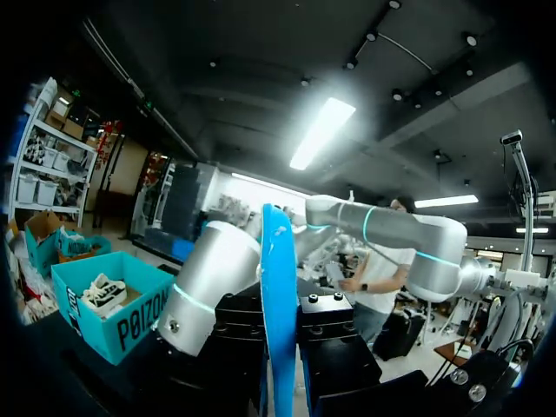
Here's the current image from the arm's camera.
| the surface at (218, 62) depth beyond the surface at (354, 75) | 0.22 metres |
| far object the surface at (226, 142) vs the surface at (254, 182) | The surface at (254, 182) |
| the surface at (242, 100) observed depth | 2.35 metres |
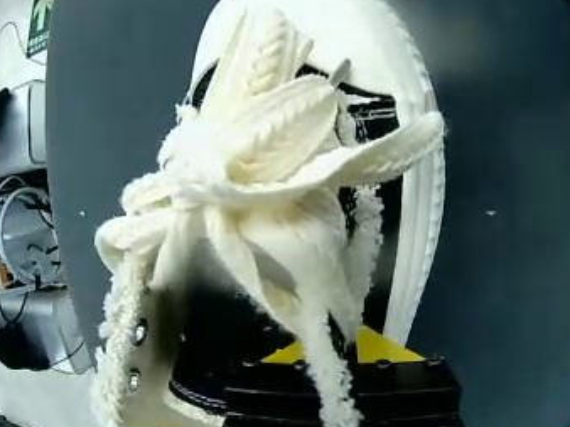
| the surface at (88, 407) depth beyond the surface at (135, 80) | 1.02 metres |
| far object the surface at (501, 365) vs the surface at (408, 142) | The surface at (501, 365) |
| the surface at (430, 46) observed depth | 0.18 metres |
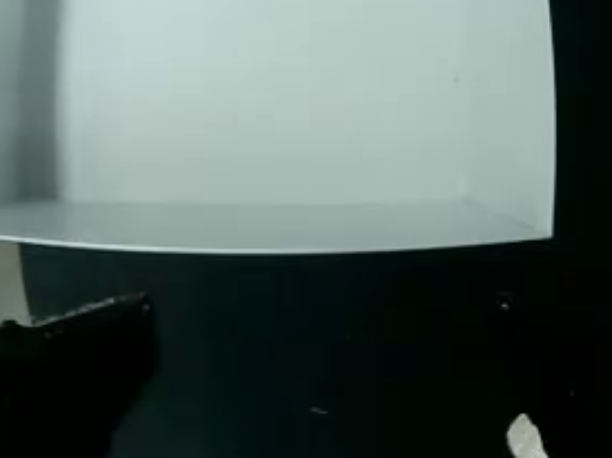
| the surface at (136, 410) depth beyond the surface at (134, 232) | 0.14 metres |
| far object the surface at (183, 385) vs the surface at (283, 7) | The surface at (183, 385) |
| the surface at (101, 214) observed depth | 0.31 metres |
